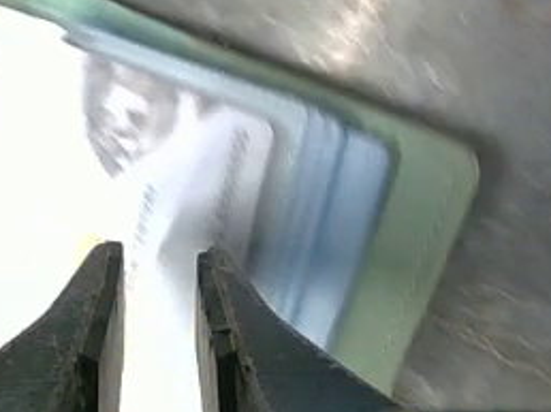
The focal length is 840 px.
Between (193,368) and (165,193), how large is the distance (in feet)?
0.12

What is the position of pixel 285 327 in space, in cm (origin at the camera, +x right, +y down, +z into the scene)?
(0.1, 1.5, 10.6)

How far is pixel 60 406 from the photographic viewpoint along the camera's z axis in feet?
0.26

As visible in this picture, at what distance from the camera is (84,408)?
0.274 ft

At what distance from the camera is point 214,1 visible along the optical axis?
0.16 m

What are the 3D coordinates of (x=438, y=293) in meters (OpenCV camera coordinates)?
(0.029, 0.015, 0.155)

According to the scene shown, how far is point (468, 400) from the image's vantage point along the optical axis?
15.7cm

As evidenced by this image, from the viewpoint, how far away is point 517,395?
0.15 m

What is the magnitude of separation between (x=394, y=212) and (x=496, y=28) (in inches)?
1.43

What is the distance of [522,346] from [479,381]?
0.034ft

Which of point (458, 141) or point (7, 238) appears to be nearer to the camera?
point (458, 141)

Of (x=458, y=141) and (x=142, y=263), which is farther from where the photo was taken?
(x=142, y=263)

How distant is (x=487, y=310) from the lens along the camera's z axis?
15.2 cm

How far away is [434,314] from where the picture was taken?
15.6 cm

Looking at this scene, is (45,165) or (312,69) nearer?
(312,69)

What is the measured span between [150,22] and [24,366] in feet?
0.31

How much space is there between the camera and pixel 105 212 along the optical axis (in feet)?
0.59

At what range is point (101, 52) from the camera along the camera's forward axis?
17.3 centimetres

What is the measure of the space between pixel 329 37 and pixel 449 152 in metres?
0.03

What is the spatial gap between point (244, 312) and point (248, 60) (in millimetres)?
64

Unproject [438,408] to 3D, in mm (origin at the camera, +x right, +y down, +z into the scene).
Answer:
(29, 37, 160)
